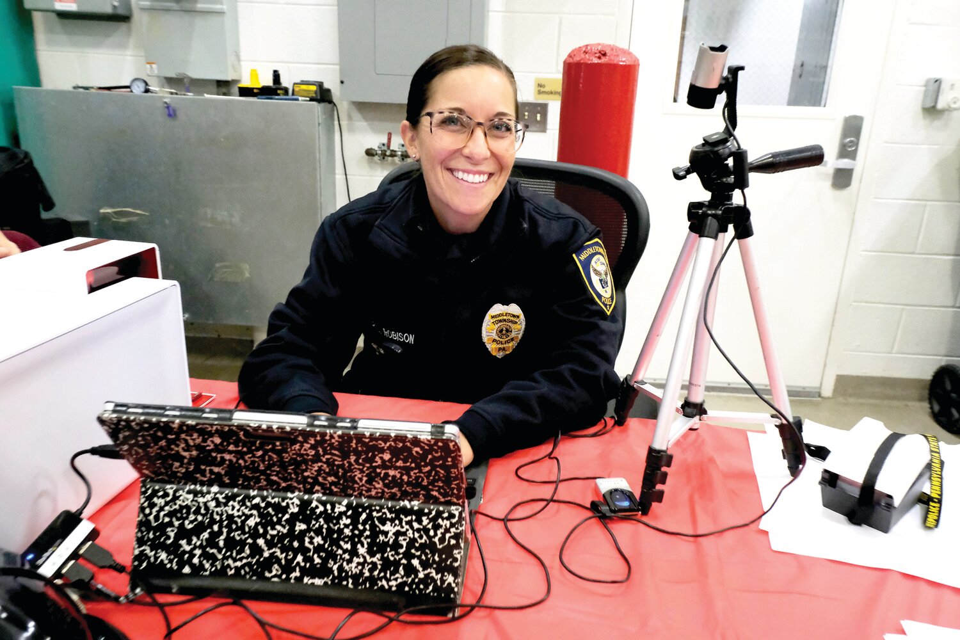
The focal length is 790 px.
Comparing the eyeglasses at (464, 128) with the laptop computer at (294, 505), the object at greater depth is the eyeglasses.
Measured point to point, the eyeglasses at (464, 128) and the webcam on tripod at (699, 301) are 38 centimeters apart.
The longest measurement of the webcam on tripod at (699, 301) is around 54 centimeters.
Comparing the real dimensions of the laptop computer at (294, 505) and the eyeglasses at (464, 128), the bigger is the laptop computer.
